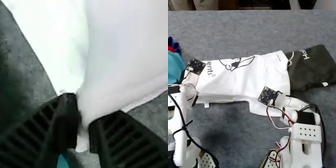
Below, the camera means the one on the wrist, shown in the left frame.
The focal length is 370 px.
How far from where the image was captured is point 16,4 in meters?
0.15

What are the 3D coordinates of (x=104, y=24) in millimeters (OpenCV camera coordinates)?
(8, -22, 137)

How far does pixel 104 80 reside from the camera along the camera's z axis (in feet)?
0.43

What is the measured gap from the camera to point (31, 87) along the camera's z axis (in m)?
0.17

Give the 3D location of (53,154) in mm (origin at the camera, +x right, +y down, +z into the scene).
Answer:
(-9, 21, 113)

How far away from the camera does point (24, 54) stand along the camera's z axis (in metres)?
0.16

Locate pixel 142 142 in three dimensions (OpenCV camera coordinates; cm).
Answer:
(1.6, 1.6, 10.6)

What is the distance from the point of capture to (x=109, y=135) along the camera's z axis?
4.49 inches

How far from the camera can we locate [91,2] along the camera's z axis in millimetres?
138

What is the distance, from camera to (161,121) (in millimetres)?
157

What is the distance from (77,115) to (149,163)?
0.03 m

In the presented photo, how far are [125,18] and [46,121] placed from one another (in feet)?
0.16

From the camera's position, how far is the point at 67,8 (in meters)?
0.14

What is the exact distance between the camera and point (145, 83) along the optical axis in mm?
133
